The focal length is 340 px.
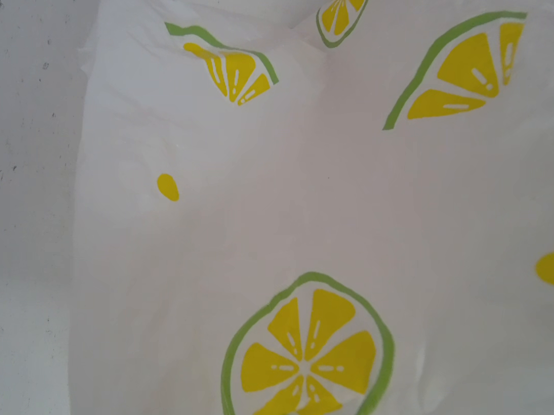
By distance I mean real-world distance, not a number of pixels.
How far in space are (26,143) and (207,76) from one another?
0.18m

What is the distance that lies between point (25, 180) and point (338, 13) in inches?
10.30

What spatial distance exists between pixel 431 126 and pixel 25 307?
0.920 feet

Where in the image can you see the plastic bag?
(354, 213)

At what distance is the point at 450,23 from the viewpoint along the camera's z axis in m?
0.16

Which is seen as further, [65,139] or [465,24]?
[65,139]

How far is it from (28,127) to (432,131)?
29.7cm

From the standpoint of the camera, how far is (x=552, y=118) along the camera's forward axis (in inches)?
4.64

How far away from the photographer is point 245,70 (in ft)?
0.71

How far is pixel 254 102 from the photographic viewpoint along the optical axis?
0.21 meters

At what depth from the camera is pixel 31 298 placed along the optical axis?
0.23 metres

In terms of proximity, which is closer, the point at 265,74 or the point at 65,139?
the point at 265,74

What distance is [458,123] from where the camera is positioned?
140mm

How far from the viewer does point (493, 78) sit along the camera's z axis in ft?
0.45

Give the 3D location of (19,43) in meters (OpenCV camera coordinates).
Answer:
(-0.228, -0.135, 0.290)

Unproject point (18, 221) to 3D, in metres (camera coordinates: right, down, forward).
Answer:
(-0.204, 0.011, 0.246)

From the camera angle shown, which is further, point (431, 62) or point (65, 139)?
point (65, 139)

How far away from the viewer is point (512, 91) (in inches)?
5.15
